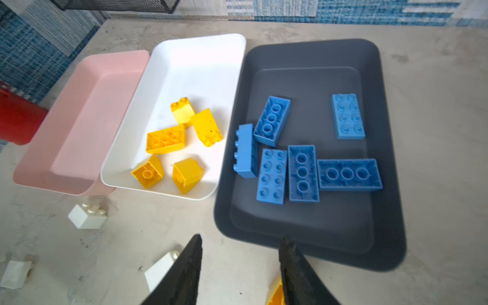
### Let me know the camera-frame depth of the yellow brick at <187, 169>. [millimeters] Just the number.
238

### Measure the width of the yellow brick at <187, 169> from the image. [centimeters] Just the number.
4.4

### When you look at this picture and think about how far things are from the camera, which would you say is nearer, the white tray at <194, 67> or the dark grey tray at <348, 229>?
dark grey tray

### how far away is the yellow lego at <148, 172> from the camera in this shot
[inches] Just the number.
10.3

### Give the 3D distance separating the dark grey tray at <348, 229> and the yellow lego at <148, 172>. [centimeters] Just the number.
27.8

